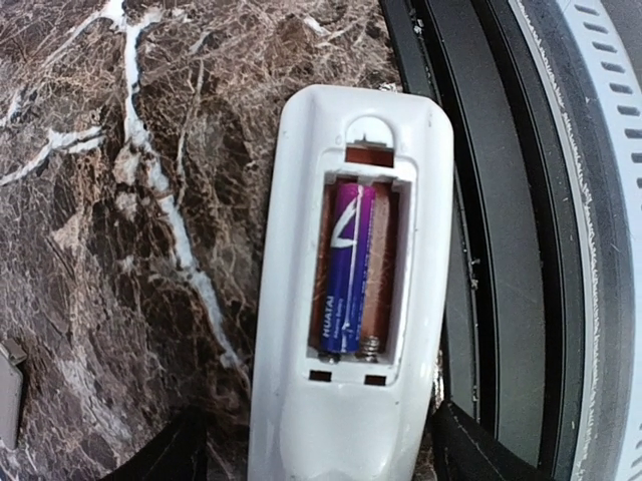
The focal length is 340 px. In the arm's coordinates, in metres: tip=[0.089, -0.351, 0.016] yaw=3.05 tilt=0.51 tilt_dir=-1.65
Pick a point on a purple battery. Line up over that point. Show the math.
Purple battery: at (346, 261)
Where the gripper would land: (320, 424)
Gap right in the picture ≈ 0.007 m
Gap up in the picture ≈ 0.048 m
Picture right, in the arm's axes = (cos(yaw), sin(yaw)) = (cos(3.05), sin(3.05)) = (-0.996, 0.091)
Picture up, in the arm's axes = (-sin(yaw), cos(yaw)) = (-0.091, -0.996)
Move = gap right × picture right + gap up × picture up = 0.007 × (-0.996, 0.091) + 0.048 × (-0.091, -0.996) = (-0.011, -0.047) m
Goal = tip + move = (0.089, -0.351) + (-0.011, -0.047) = (0.078, -0.398) m
Length of the move = √((-0.011)² + (-0.047)²) = 0.048 m
Already lined up (within 0.02 m)? 0.048 ≥ 0.02, so no
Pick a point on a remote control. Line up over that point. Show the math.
Remote control: at (300, 250)
Where the gripper would land: (320, 424)
Gap right in the picture ≈ -0.005 m
Gap up in the picture ≈ 0.051 m
Picture right, in the arm's axes = (cos(yaw), sin(yaw)) = (cos(3.05), sin(3.05)) = (-0.996, 0.091)
Picture up, in the arm's axes = (-sin(yaw), cos(yaw)) = (-0.091, -0.996)
Move = gap right × picture right + gap up × picture up = -0.005 × (-0.996, 0.091) + 0.051 × (-0.091, -0.996) = (0.000, -0.051) m
Goal = tip + move = (0.089, -0.351) + (0.000, -0.051) = (0.089, -0.402) m
Length of the move = √(0.000² + (-0.051)²) = 0.051 m
Already lined up (within 0.02 m)? 0.051 ≥ 0.02, so no
